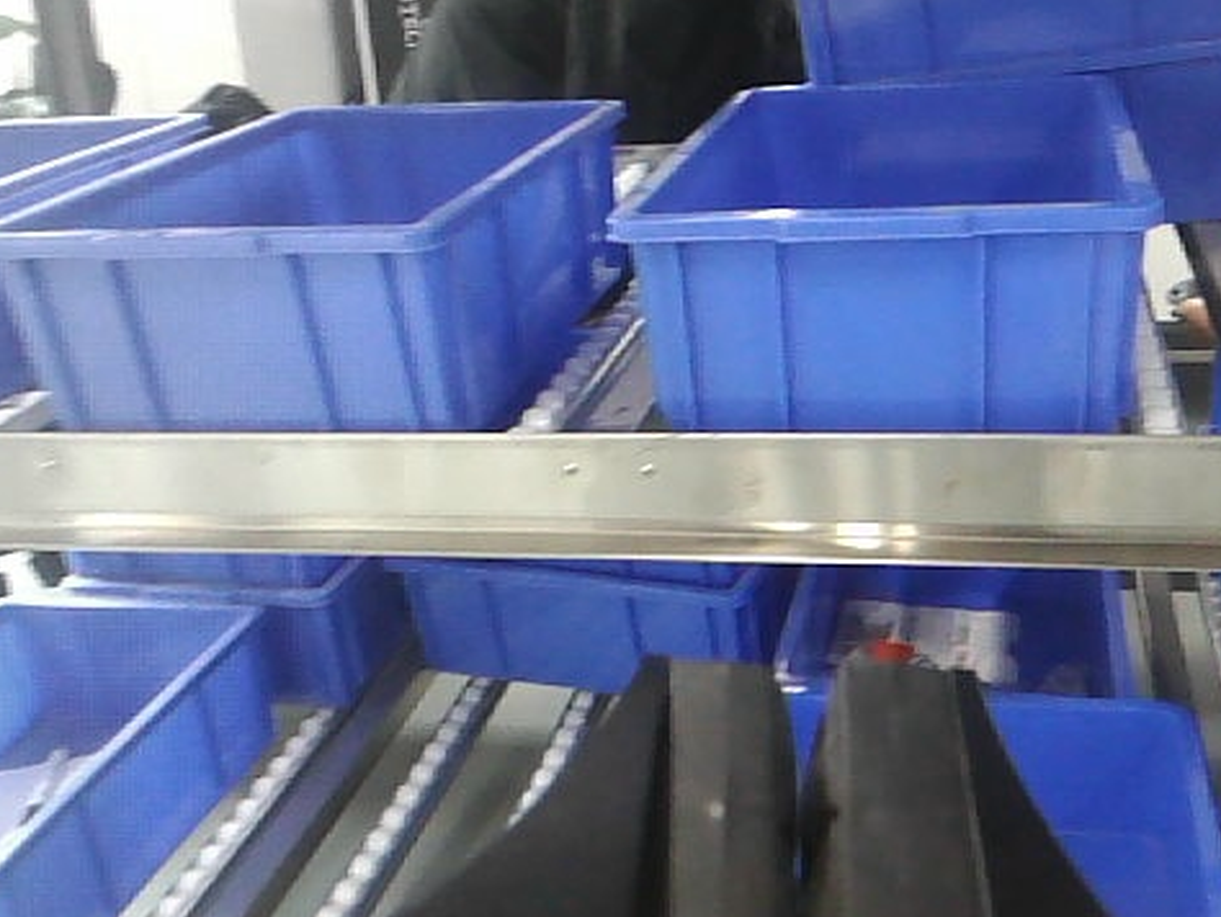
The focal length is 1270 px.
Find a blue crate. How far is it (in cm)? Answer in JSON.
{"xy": [874, 256], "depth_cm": 79.5}
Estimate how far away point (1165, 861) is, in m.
1.149
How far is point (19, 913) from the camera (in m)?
1.103
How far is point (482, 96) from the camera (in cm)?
176.8
